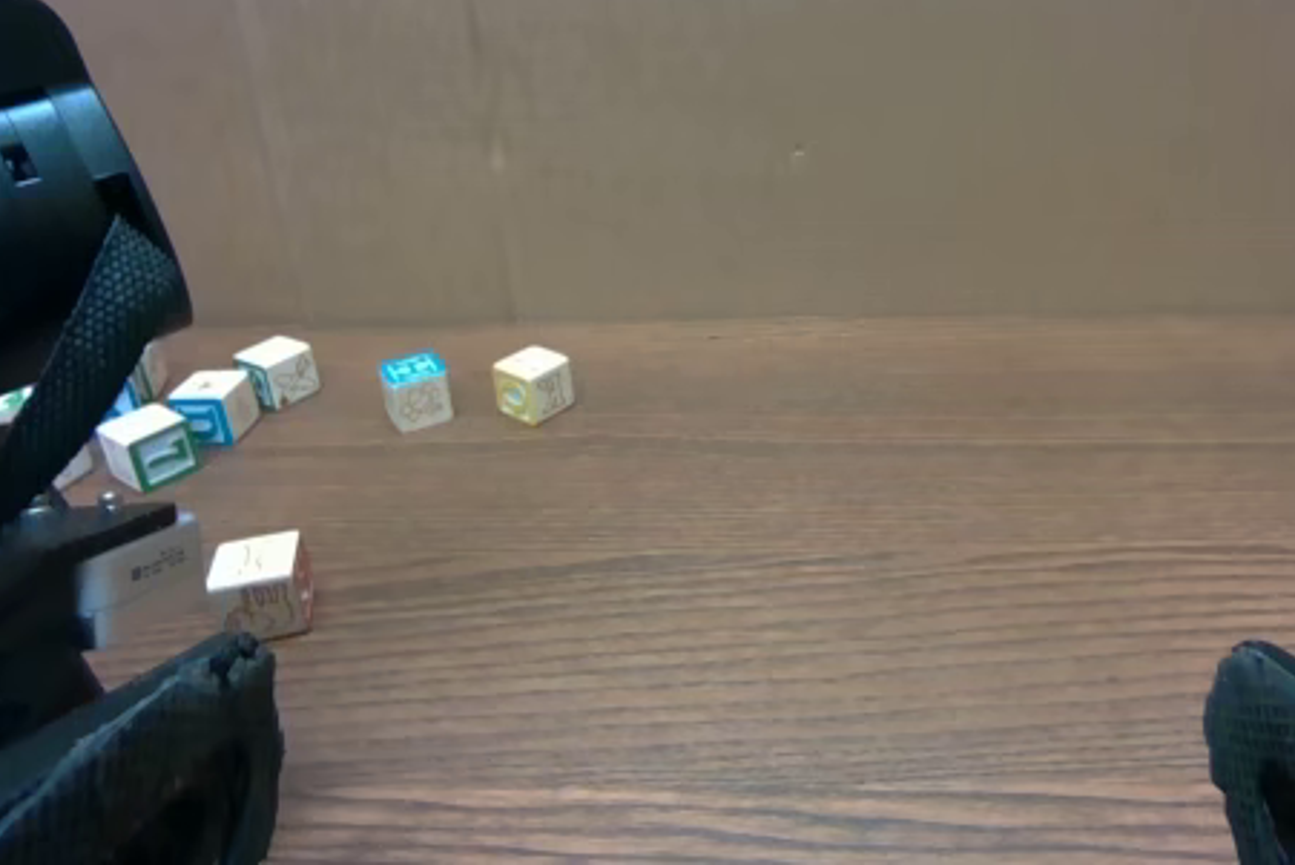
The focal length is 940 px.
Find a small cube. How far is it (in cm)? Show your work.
Location: (532, 380)
Endpoints: (527, 350), (539, 423)
Size in pixels = sqrt((539 - 527)^2 + (423 - 350)^2) = 74 px
Real size: about 4.1 cm
Depth = focal length * real size / size in pixels = 940 * 4.1 / 74 = 52.1 cm
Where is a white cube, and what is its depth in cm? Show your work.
Location: (259, 581)
Endpoints: (250, 538), (269, 637)
Size in pixels = sqrt((269 - 250)^2 + (637 - 538)^2) = 101 px
Real size: about 3.9 cm
Depth = focal length * real size / size in pixels = 940 * 3.9 / 101 = 36.3 cm
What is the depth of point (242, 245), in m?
0.629
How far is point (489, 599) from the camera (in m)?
0.381
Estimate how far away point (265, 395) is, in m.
0.525
